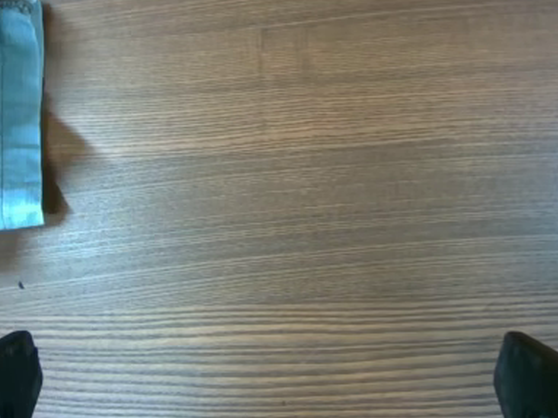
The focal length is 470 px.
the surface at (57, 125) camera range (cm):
37.3
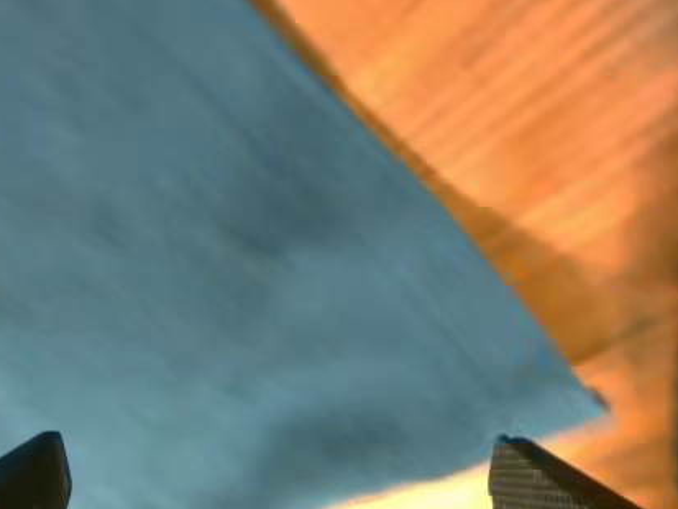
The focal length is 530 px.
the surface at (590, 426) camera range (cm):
14.6
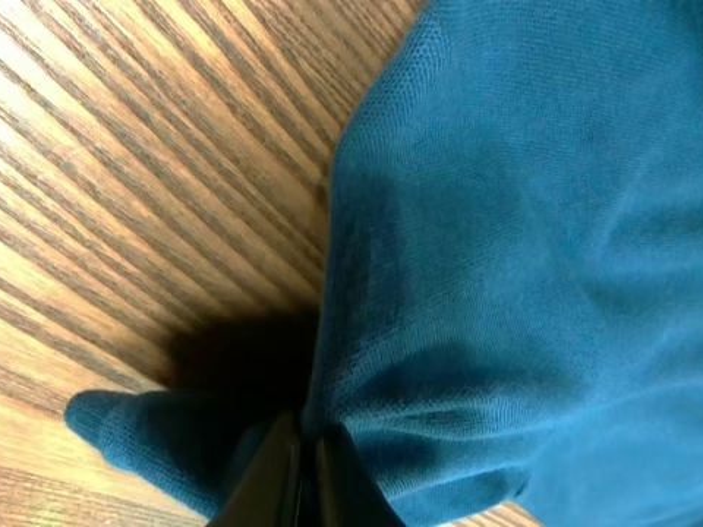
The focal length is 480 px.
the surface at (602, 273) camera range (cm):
17.2
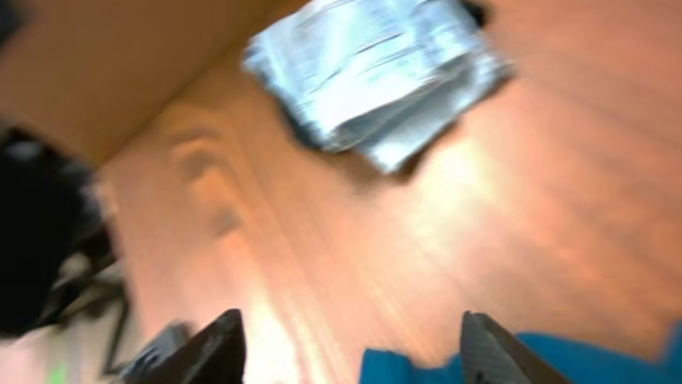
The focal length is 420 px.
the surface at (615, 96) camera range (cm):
39.4
